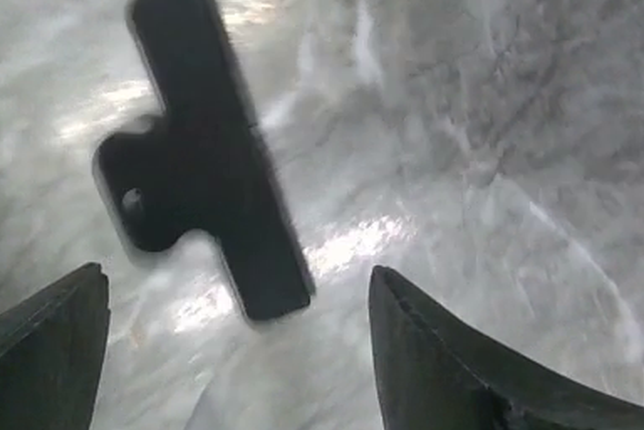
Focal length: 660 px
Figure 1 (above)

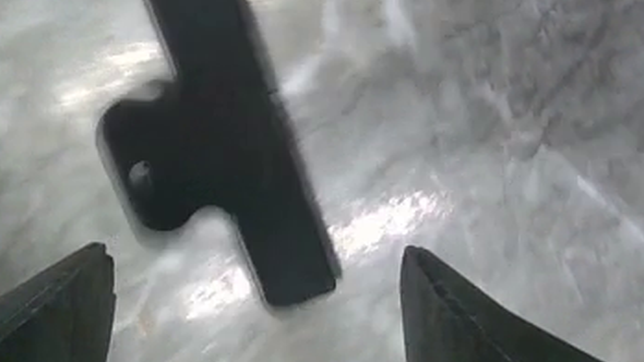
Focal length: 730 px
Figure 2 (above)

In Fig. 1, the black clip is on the left.
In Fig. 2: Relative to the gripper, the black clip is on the left.
